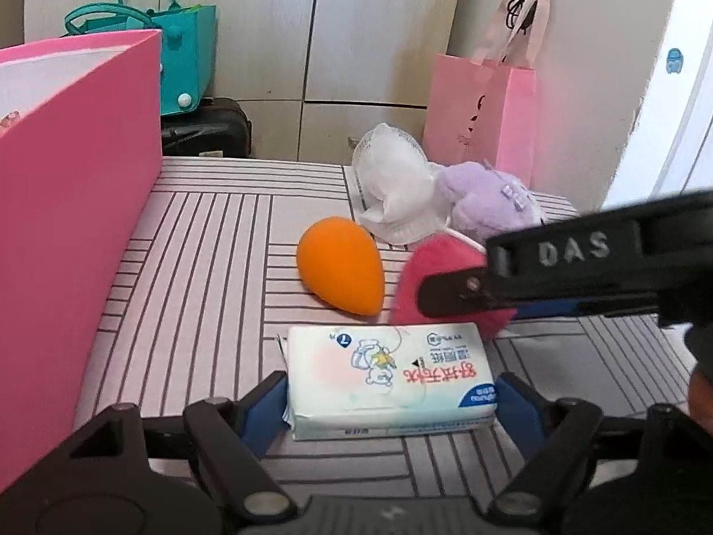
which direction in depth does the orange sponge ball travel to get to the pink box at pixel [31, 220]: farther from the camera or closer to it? closer
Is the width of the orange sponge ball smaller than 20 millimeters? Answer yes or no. no
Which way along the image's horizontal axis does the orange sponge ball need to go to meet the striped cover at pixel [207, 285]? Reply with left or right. left
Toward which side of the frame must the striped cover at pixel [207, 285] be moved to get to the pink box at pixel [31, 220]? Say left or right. left
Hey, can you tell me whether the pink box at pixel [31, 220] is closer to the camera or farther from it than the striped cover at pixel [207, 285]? closer
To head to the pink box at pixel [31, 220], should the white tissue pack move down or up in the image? up
